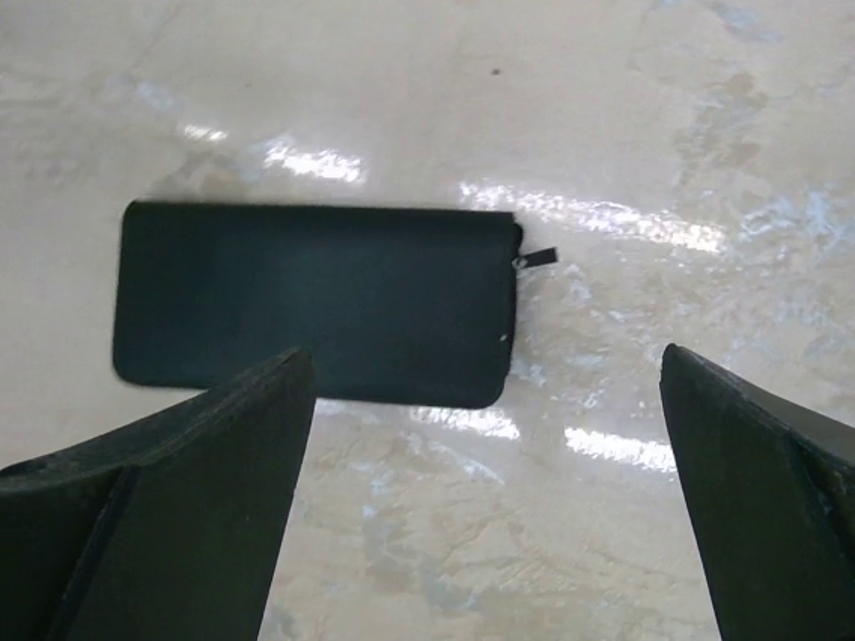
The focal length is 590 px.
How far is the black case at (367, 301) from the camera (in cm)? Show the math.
True size ≈ 22.7 cm
Edges: (118, 284), (515, 312)
Apparent size = √((515 − 118)² + (312 − 284)²) = 398 px
Depth = focal length × true size / apparent size = 590 × 22.7 / 398 = 33.7 cm
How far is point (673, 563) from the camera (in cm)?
35.2
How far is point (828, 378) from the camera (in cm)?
34.0
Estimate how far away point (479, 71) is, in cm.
33.7
